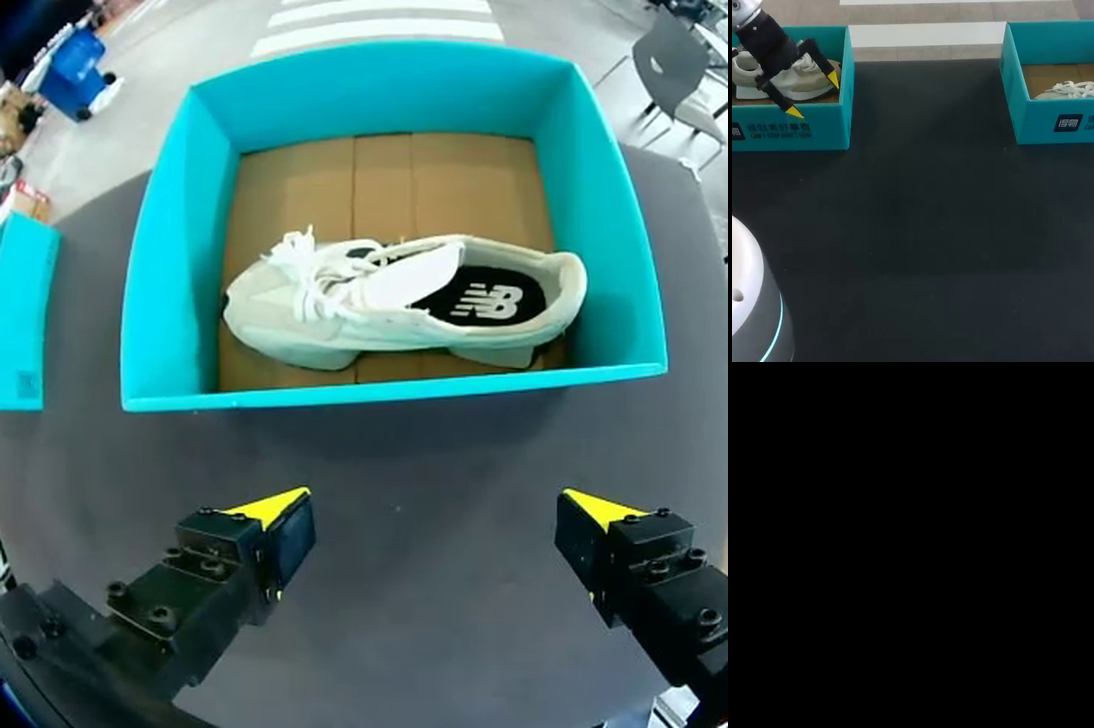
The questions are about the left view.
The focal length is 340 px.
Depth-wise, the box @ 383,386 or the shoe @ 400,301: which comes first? the box
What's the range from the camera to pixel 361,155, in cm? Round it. about 33cm
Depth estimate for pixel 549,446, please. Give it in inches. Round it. about 11in
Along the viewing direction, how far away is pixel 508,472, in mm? about 296mm
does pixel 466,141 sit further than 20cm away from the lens yes
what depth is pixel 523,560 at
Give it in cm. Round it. about 29cm
